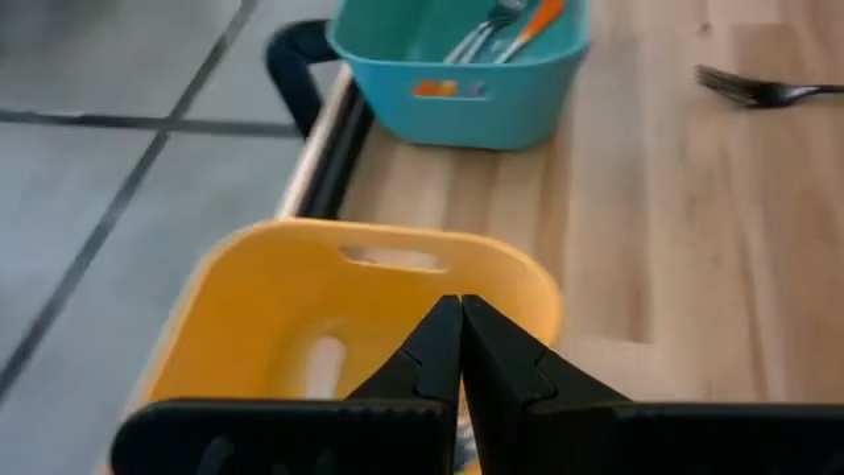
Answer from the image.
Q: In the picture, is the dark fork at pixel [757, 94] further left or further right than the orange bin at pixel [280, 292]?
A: right
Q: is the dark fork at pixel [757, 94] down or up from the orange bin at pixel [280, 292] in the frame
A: up
